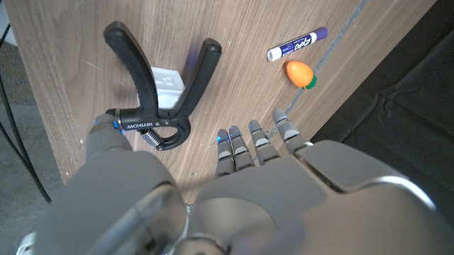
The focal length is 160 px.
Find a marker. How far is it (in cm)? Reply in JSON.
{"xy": [296, 43], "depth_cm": 27.5}
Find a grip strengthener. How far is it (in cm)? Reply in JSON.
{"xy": [145, 76], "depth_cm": 14.9}
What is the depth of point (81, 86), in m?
0.20
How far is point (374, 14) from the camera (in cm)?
32.7
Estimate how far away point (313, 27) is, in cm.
28.6
